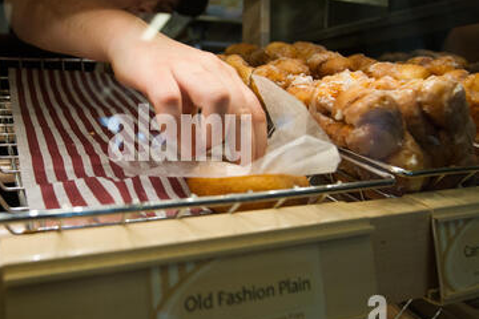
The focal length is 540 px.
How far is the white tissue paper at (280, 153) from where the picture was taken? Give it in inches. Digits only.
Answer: 16.7
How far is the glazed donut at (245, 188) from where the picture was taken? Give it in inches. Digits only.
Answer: 15.4
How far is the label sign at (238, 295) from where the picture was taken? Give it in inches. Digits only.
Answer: 12.6
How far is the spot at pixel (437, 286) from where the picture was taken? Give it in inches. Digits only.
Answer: 15.2
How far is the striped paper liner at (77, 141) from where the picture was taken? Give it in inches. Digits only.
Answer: 20.6
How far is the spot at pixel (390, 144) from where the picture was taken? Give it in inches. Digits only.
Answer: 16.0
